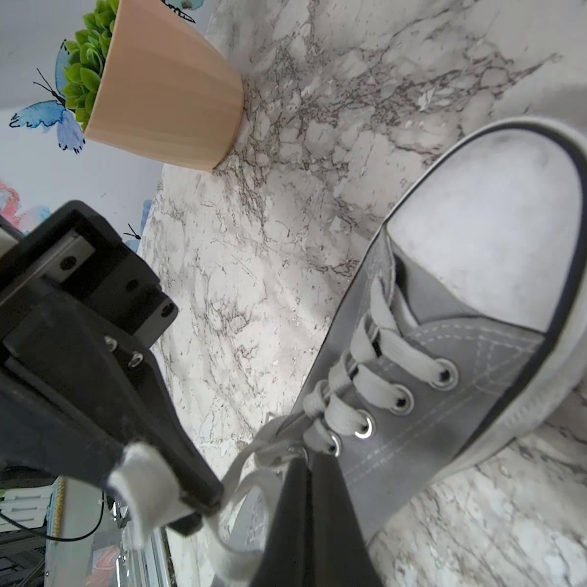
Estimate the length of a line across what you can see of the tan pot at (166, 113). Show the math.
Actual span ≈ 12.6 cm
Opposite edges: (105, 65), (243, 103)
Span in the image = √((243 - 105)² + (103 - 65)²) = 143 px
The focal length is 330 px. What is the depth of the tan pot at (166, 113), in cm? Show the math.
Distance from the camera = focal length × actual span / span in the image = 330 × 12.6 / 143 = 29.1 cm
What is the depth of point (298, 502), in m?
0.075
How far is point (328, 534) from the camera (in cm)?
6.7
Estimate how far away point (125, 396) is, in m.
0.091
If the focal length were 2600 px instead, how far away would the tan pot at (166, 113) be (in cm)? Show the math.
Distance from the camera = focal length × actual span / span in the image = 2600 × 12.6 / 143 = 229.1 cm
